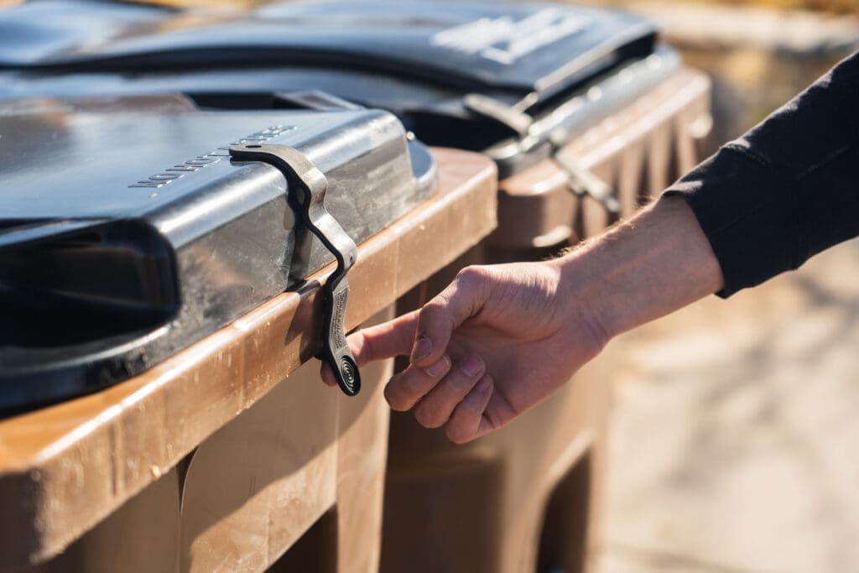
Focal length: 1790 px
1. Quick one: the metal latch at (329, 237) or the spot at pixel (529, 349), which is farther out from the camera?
I think the spot at pixel (529, 349).
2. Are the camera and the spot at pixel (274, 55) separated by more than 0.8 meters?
Yes
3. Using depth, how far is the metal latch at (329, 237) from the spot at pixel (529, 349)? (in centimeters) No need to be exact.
Approximately 23 centimeters.
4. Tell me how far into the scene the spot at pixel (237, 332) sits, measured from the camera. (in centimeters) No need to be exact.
102 centimeters or so.
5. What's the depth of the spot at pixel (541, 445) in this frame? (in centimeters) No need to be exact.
156 centimeters from the camera.
